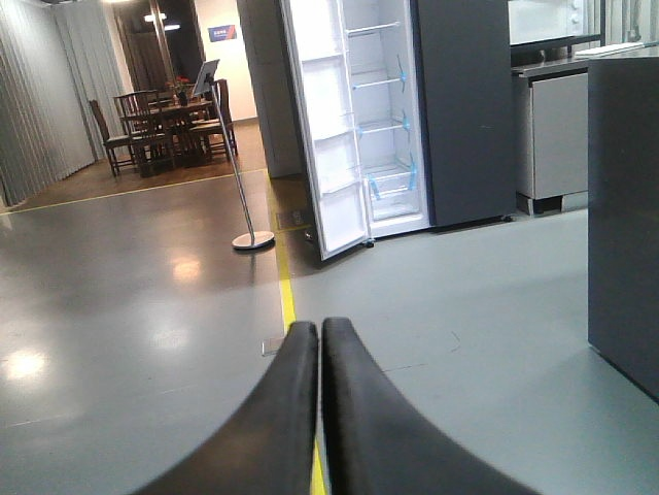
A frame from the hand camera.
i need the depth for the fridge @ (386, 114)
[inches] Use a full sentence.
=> From the lens, the fridge @ (386, 114) is about 123.6 in away.
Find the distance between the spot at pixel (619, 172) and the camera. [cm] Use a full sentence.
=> In camera coordinates, the spot at pixel (619, 172) has a depth of 135.1 cm.
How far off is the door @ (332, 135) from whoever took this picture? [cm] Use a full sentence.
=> In camera coordinates, the door @ (332, 135) has a depth of 245.8 cm.
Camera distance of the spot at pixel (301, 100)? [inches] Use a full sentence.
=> The spot at pixel (301, 100) is at a depth of 92.5 in.
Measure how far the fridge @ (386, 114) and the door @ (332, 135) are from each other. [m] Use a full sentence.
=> The estimated distance from the door @ (332, 135) to the fridge @ (386, 114) is 0.808 m.
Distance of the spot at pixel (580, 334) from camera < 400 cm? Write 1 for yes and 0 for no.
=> 1
